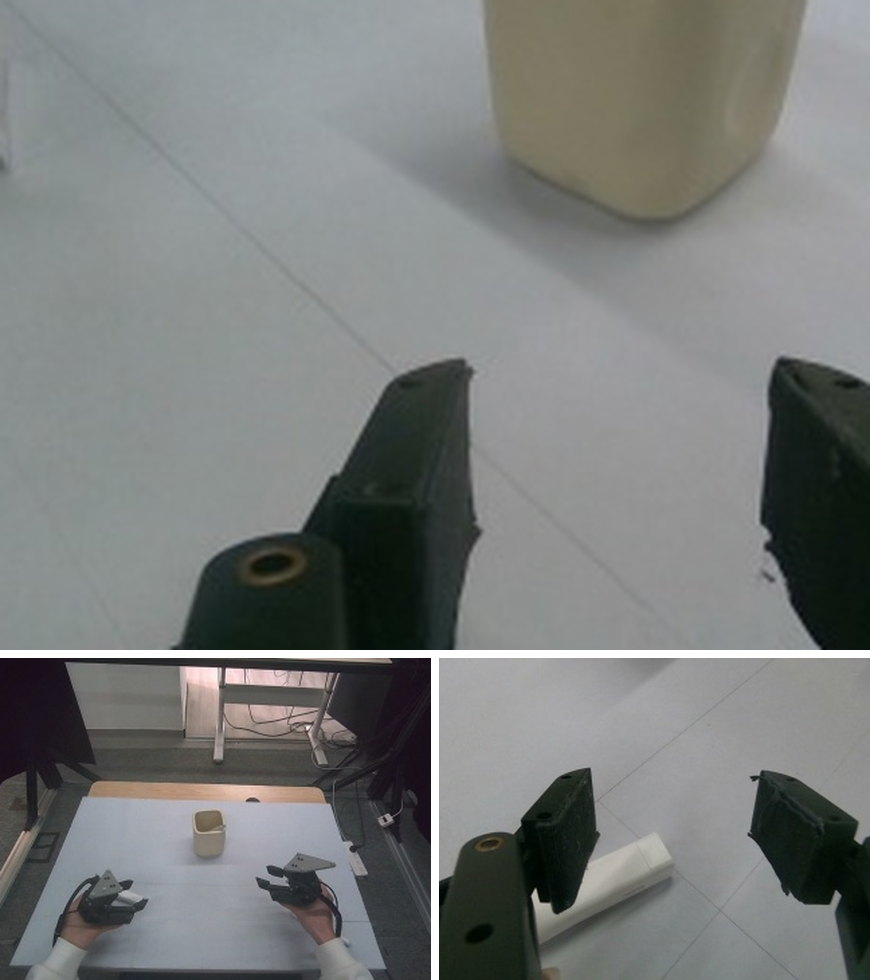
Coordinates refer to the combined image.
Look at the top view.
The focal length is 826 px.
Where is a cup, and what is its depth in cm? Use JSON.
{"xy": [648, 58], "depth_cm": 21.7}
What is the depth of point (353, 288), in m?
0.26
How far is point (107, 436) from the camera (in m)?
0.22
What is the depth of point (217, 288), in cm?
25.8
